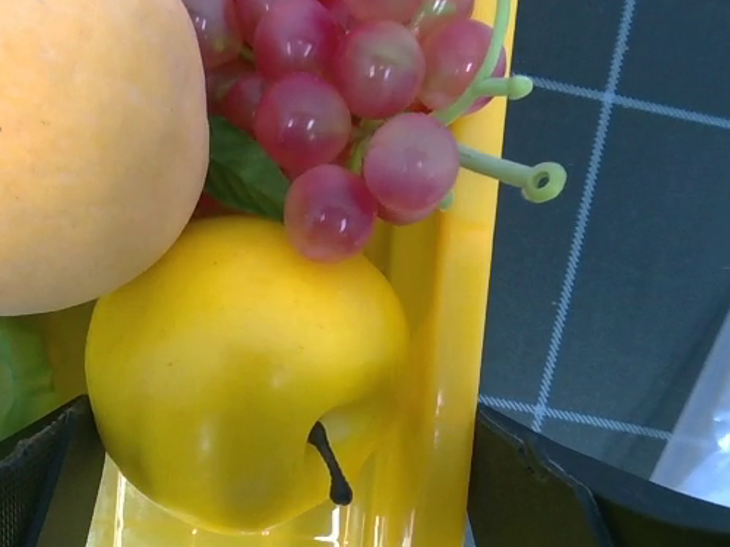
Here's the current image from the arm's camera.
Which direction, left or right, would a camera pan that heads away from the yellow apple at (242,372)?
right
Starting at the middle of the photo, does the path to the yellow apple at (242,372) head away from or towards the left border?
towards
